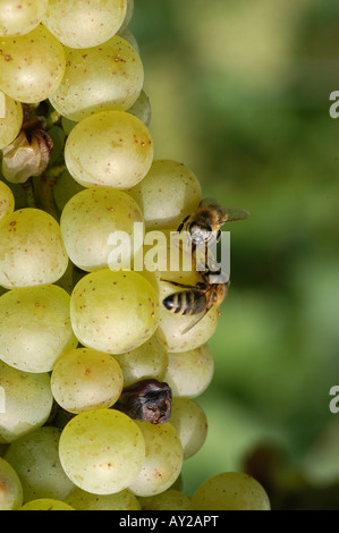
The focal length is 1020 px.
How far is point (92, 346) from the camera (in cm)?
15.3
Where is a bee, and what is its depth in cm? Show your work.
Position in the image: (209, 222)
Endpoints: (179, 233), (242, 209)
Apparent size = √((242 − 179)² + (233 − 209)²) = 67 px
Real size ≈ 1.1 cm
Depth = focal length × real size / apparent size = 1020 × 1.1 / 67 = 16.7 cm
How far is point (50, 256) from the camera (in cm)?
15.3
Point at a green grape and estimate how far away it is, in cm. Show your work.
Position in the image: (99, 79)
Endpoints: (53, 106), (138, 56)
Apparent size = √((138 − 53)² + (106 − 56)²) = 99 px
Real size ≈ 1.5 cm
Depth = focal length × real size / apparent size = 1020 × 1.5 / 99 = 15.5 cm
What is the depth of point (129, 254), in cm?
15.5
